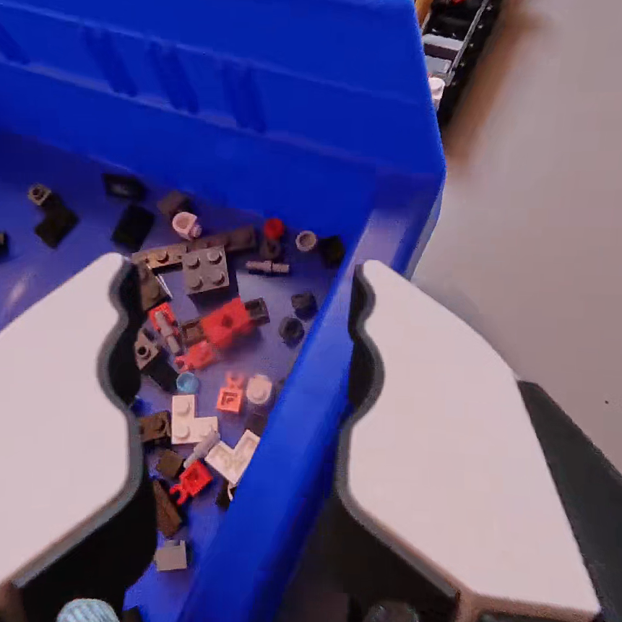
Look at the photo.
Q: What depth does the camera see the spot at pixel (555, 28) at? Give it in cm. Roughly is fine. Reply in plain English.
A: About 23 centimetres from the camera.
Q: Which of the spot at pixel (219, 14) and the spot at pixel (60, 222) is at the greater distance from the camera? Reply in plain English.
A: I think the spot at pixel (60, 222).
Q: The spot at pixel (597, 487) is how far from the camera? Give it in cm. Roughly is fine. Reply in plain English.
A: About 8 centimetres from the camera.
